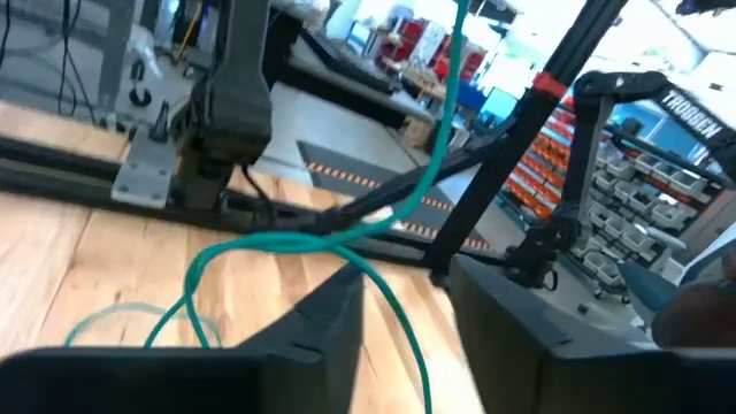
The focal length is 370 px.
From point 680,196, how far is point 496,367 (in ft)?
12.379

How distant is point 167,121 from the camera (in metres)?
0.533

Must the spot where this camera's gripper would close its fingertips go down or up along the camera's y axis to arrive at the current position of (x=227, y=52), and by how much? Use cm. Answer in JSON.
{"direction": "up", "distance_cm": 17.2}

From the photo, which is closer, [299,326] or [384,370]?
[299,326]

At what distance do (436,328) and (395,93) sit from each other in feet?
1.849

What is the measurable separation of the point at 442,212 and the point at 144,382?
313.1 centimetres

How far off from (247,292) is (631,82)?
0.661 metres

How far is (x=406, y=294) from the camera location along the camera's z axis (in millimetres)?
510

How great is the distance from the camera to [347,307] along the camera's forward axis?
0.257 ft

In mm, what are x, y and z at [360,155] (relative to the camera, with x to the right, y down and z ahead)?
(-94, -488, 3326)

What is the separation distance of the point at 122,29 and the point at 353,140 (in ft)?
7.309

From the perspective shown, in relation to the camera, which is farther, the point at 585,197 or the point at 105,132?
the point at 585,197

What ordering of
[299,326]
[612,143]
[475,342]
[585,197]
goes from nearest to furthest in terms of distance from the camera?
[299,326] < [475,342] < [585,197] < [612,143]

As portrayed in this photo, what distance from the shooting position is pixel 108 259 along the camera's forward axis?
335mm

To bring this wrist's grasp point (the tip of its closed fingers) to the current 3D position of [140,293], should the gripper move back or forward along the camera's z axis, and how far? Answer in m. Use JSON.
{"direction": "forward", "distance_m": 0.211}

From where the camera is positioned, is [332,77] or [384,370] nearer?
[384,370]

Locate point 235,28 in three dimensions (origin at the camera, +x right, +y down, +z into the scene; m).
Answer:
(-0.132, -0.177, 0.360)

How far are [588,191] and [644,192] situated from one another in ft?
10.287

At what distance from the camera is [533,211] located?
377.8cm

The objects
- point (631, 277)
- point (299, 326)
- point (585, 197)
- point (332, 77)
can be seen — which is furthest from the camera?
point (631, 277)

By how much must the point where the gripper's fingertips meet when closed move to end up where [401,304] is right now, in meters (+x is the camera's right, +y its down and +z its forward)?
(0.030, 0.103, 0.378)

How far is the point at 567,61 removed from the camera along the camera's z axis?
454 millimetres

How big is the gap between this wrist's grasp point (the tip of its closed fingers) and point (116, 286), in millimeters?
310

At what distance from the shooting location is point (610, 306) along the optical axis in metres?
2.930

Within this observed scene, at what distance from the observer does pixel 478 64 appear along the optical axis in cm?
485.2

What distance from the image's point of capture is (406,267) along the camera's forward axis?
570 millimetres

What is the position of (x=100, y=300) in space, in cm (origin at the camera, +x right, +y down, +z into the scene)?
(-21.8, 7.3, 29.8)
